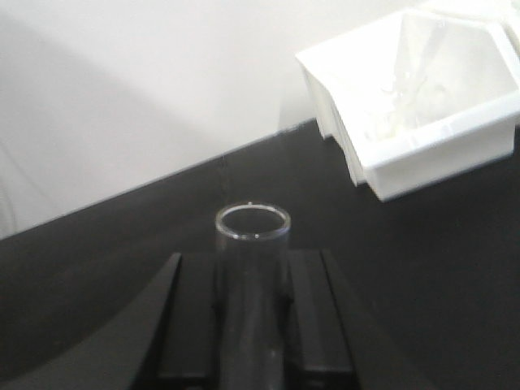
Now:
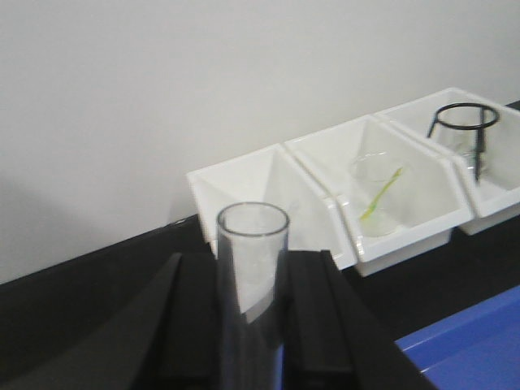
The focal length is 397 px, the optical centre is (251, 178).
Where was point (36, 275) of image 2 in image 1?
[149, 185]
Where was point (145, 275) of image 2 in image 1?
[254, 173]
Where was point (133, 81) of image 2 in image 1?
out of view
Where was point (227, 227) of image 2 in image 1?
moved
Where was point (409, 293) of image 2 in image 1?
out of view
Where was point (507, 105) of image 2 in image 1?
out of view
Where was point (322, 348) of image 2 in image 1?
on the gripper
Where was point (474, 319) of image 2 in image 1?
out of view
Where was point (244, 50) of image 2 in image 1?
out of view
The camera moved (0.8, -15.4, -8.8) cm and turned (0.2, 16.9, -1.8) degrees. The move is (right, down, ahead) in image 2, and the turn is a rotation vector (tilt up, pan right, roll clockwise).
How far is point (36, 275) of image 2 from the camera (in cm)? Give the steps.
Match in image 1: (149, 185)
Lens distortion: small
With the camera's turn undone = (149, 185) rotated by (-0.2, -16.9, 1.8) degrees = (9, 182)
Disparity in y = 182 - 275 = -93 px
Pixels from centre = 182 - 178 = 4 px
Depth = (focal length × move down - pixels from centre × move ahead) / disparity = (397 × (-15.4) - 4 × (-8.8)) / (-93) = (-6113.8 - (-35.2)) / (-93) = -6078.6 / (-93) = 65.4 cm
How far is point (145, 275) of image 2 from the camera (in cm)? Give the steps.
Match in image 1: (254, 173)
Lens distortion: small
With the camera's turn undone = (254, 173) rotated by (-0.2, -16.9, 1.8) degrees = (134, 172)
Disparity in y = 172 - 275 = -103 px
Pixels from centre = 172 - 178 = -6 px
Depth = (focal length × move down - pixels from centre × move ahead) / disparity = (397 × (-15.4) - (-6) × (-8.8)) / (-103) = (-6113.8 - 52.8) / (-103) = -6166.6 / (-103) = 59.9 cm
